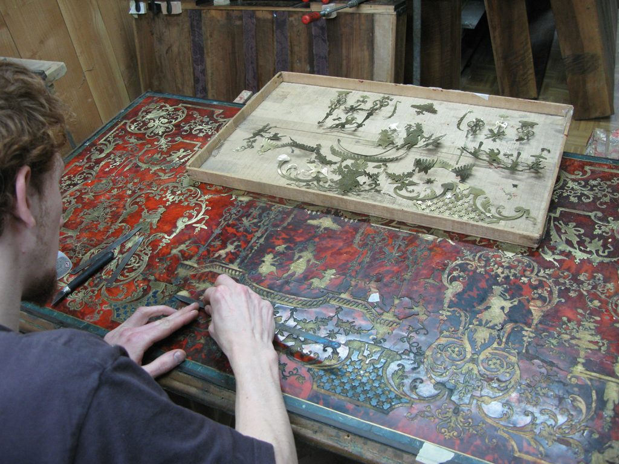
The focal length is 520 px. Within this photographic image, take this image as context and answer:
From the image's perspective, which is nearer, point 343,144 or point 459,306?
point 459,306

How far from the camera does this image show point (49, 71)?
199cm

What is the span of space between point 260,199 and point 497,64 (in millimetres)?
2198

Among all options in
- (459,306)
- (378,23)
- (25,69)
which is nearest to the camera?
(25,69)

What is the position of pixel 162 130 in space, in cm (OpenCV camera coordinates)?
(-62, -42, 216)

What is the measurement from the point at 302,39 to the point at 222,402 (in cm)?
225

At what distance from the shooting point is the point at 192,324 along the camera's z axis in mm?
1381

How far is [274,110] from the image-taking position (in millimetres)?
2088

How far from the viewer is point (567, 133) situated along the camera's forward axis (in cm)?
171

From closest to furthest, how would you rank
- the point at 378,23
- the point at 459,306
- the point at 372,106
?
the point at 459,306 < the point at 372,106 < the point at 378,23

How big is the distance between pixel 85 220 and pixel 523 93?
278 cm

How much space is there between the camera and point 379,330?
129 cm

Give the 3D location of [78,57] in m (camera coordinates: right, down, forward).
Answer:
(-1.29, -0.98, 2.88)

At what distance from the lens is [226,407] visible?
1.21m

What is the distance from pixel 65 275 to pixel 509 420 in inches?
50.4

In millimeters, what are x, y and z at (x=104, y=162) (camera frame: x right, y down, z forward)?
(-803, -271, 2021)

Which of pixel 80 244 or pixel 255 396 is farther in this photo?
pixel 80 244

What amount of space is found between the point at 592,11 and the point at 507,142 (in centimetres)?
172

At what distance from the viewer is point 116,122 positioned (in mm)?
2246

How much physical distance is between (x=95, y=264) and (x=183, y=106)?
3.21 ft

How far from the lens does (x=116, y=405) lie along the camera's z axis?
0.83 meters

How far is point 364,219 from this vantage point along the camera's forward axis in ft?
5.27

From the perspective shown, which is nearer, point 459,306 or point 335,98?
point 459,306
